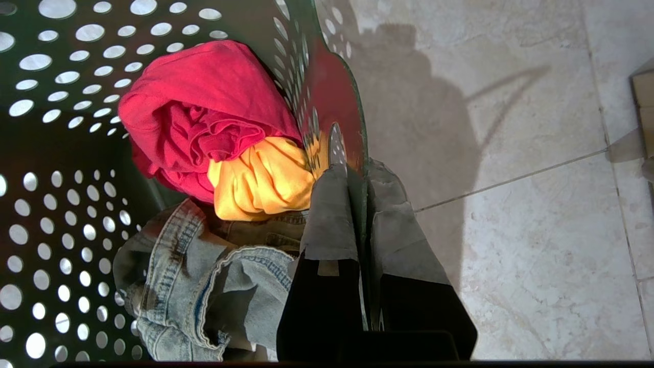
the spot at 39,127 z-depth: 24.1 cm.
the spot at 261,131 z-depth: 26.5 cm.
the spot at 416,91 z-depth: 45.0 cm.
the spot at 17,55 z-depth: 19.2 cm.
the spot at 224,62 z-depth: 23.8 cm.
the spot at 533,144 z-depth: 45.3 cm.
